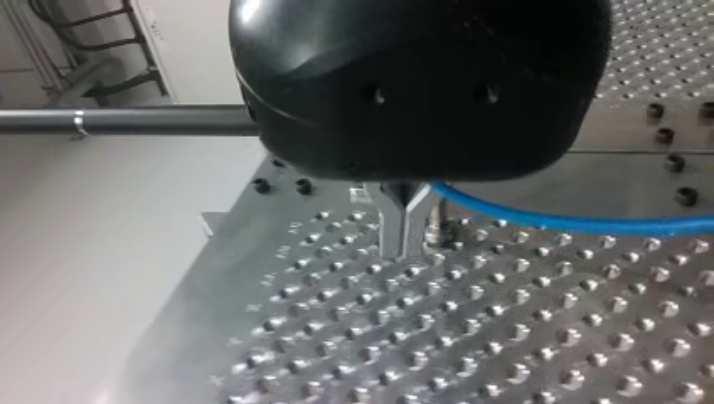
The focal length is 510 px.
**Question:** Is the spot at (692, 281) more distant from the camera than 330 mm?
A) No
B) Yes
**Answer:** A

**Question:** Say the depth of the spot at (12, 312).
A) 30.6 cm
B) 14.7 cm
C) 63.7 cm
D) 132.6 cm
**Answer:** D

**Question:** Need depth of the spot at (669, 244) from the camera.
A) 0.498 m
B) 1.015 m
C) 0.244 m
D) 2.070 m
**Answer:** C

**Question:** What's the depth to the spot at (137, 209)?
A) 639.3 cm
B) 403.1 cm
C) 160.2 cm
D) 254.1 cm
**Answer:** C

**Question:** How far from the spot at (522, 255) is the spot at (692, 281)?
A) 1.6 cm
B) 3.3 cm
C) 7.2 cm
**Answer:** C

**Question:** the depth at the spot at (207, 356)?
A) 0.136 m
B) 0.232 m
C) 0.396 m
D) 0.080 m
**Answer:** B

